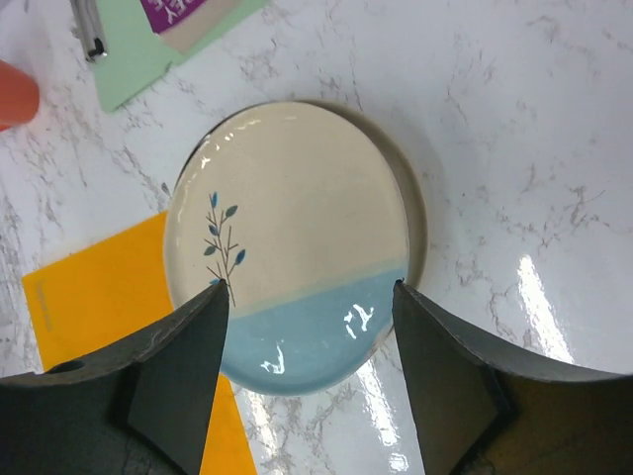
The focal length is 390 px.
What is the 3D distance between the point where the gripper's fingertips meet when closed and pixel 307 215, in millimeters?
117

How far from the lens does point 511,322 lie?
0.252 meters

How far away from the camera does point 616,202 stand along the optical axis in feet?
0.746

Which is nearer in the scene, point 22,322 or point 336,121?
point 336,121

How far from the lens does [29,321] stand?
481 mm

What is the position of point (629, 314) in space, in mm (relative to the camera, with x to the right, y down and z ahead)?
(186, 45, 226)

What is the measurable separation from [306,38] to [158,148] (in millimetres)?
178

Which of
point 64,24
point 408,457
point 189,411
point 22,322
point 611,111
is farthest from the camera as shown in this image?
point 22,322

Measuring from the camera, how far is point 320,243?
0.255m

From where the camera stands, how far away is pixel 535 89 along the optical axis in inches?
9.57

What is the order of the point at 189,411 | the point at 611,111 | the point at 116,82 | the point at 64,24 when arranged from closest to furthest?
the point at 189,411, the point at 611,111, the point at 116,82, the point at 64,24

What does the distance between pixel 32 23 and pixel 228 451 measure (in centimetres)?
53.5

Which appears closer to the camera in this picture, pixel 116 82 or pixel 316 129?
pixel 316 129

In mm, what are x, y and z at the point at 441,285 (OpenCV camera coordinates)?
(89, 33, 271)

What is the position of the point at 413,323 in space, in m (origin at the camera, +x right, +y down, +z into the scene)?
(0.030, 0.026, 0.117)

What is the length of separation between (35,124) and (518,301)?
0.548 meters

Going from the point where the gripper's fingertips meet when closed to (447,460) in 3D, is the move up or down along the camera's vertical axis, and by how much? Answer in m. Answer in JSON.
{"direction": "down", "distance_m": 0.031}

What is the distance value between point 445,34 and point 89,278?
0.408 meters

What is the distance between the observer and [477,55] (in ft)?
0.843

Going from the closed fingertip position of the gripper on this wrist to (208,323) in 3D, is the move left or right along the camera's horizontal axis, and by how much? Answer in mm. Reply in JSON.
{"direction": "left", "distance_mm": 31}

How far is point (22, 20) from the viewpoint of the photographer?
0.468 m

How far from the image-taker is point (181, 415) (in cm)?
9.7

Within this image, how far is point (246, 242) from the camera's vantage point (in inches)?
11.42

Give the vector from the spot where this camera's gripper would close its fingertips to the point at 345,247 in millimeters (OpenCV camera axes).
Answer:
(22, -15, 99)

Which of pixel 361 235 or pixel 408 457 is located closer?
pixel 361 235

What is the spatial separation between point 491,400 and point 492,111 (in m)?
0.235

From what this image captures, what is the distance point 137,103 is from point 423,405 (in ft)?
1.300
